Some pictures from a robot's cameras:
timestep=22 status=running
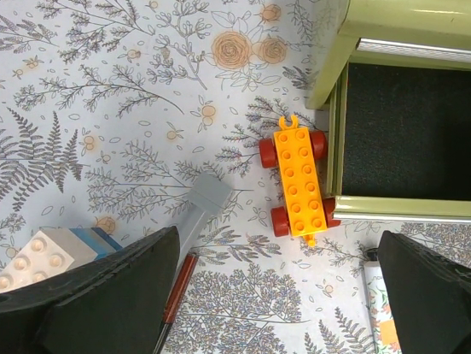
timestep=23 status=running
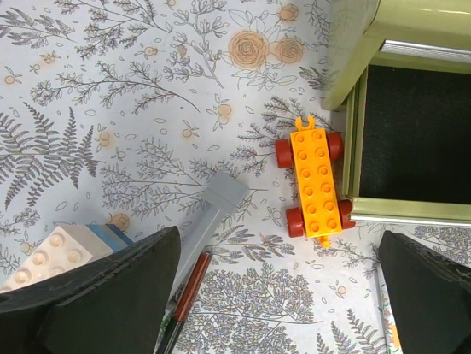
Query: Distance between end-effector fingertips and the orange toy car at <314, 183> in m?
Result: 0.182 m
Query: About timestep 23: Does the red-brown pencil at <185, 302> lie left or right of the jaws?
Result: left
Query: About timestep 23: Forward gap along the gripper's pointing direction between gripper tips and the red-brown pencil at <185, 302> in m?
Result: 0.056 m
